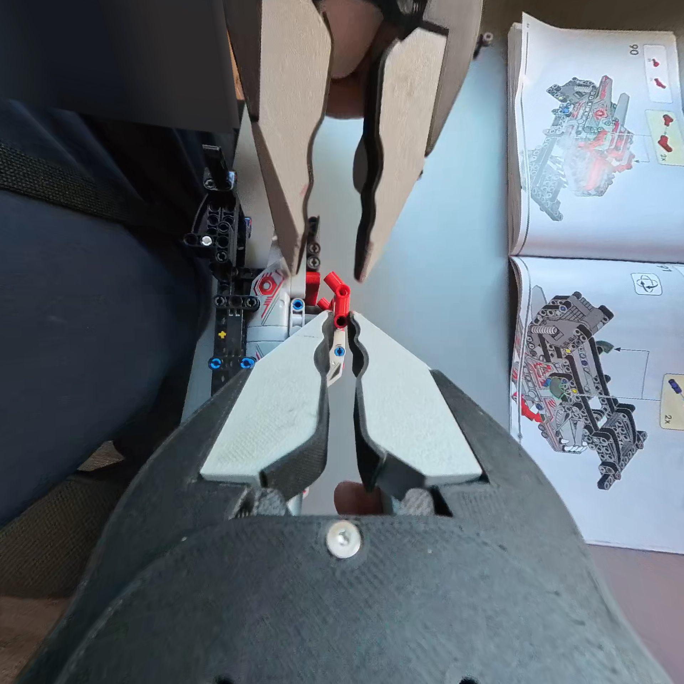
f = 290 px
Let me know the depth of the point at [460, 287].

roughly 21.2cm

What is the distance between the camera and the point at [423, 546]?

roughly 4.9cm

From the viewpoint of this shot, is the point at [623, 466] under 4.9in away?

no

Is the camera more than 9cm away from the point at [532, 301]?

yes

